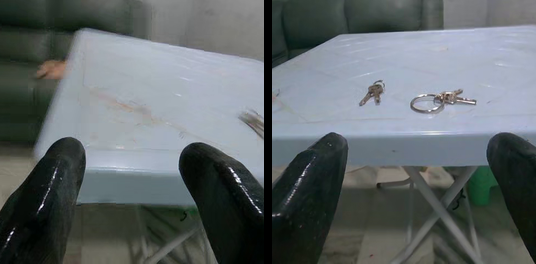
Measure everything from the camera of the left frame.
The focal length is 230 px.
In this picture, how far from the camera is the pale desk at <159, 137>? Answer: 9.9 inches
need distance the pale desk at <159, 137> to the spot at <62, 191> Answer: 7.6 inches
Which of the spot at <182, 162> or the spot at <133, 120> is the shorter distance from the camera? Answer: the spot at <182, 162>
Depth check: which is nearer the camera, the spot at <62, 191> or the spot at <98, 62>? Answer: the spot at <62, 191>
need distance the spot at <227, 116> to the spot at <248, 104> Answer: 3.7 inches
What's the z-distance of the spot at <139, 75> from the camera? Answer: 17.6 inches
